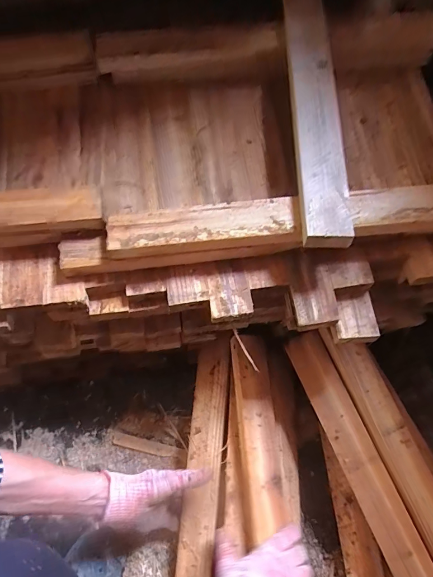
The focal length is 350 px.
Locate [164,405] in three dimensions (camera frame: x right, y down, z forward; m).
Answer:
(-0.092, 0.213, 0.575)

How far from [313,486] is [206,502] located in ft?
0.592

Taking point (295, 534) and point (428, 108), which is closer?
point (295, 534)

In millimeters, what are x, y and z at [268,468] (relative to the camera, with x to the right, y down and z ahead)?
(74, 260, 445)

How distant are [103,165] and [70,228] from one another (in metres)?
0.140

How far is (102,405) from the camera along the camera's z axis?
1.871 ft

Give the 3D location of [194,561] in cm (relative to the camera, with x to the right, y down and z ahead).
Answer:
(-3.1, 39.1, 40.9)

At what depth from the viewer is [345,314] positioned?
456mm

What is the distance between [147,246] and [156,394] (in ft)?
0.922

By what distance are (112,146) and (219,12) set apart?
1.171 ft

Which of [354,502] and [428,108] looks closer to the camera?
[354,502]

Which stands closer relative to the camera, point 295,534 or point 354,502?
point 295,534

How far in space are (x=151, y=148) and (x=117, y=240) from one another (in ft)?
0.618

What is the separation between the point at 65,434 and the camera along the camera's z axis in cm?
54.6

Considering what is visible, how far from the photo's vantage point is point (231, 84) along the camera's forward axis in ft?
2.047

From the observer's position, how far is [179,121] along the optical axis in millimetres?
593

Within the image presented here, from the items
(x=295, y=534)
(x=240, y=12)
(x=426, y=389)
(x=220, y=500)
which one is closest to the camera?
(x=295, y=534)

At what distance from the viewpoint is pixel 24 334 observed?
0.508 m

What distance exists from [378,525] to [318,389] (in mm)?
202

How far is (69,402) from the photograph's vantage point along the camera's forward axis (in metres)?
0.570

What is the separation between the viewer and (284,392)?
0.561m

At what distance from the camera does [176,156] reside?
21.89 inches

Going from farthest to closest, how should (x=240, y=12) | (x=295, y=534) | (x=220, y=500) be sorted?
(x=240, y=12), (x=220, y=500), (x=295, y=534)
